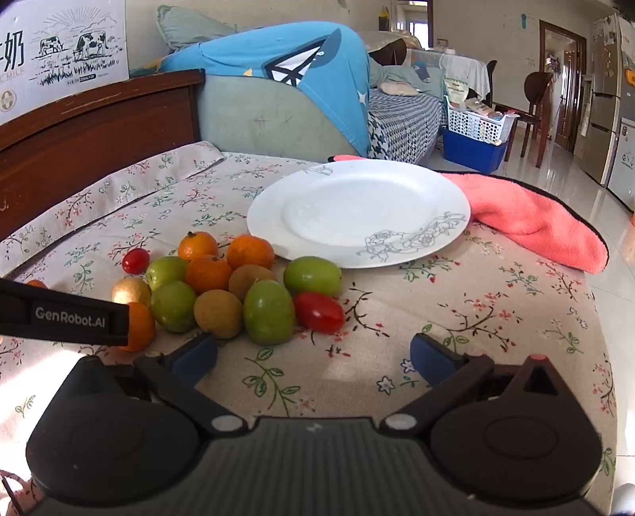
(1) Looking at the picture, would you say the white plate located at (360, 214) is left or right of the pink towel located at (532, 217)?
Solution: left
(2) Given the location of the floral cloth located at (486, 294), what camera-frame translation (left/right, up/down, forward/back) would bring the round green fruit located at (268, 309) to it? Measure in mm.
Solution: right: 149 mm, then up: 1 mm, then forward: 44 mm
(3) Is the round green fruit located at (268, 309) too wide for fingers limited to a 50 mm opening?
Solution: no
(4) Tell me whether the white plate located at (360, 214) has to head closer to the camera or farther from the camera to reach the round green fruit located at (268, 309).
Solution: closer
